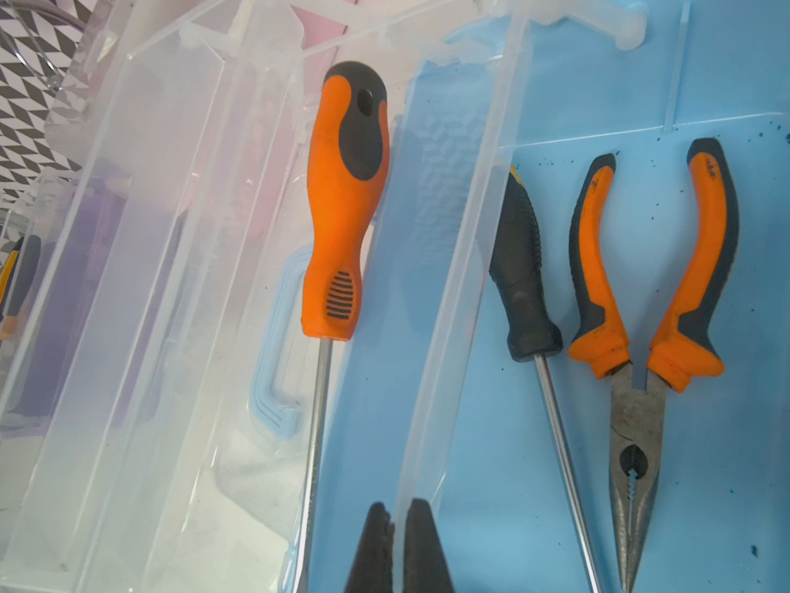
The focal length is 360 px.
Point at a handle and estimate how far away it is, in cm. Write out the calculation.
Position in the image: (348, 155)
Edge pixels: (308, 197), (377, 203)
Apparent span = √((377 - 308)² + (203 - 197)²) = 69 px
Actual span ≈ 2.7 cm
Distance = focal length × actual span / apparent span = 360 × 2.7 / 69 = 14.1 cm
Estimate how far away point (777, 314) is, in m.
0.126
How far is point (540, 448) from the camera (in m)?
0.154
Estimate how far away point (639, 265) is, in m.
0.149
